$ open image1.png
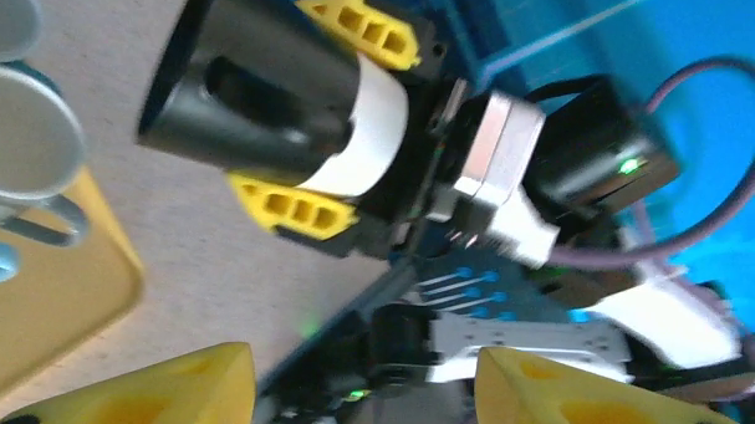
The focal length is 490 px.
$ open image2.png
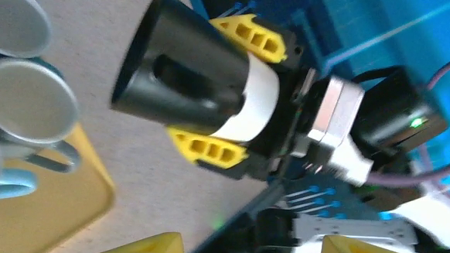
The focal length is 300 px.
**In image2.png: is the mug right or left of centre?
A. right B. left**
B

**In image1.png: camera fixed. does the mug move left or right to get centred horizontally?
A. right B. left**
A

